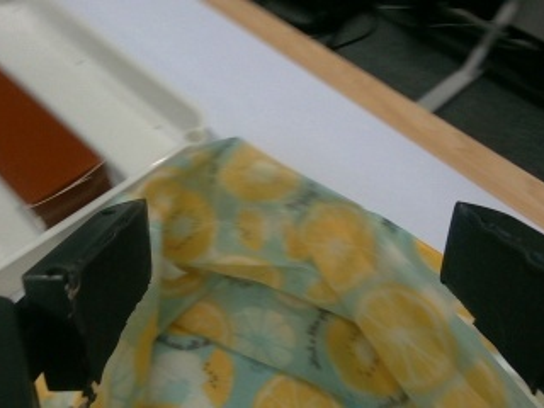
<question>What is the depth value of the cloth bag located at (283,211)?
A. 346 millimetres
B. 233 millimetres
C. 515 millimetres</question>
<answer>B</answer>
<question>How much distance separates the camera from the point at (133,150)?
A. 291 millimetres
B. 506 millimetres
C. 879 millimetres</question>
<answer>A</answer>
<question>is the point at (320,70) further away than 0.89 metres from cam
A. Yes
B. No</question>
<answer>B</answer>
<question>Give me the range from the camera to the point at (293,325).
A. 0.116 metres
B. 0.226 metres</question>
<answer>B</answer>
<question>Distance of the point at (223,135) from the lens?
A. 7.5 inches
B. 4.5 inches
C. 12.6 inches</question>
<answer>C</answer>
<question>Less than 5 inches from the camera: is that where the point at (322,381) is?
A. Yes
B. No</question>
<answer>B</answer>
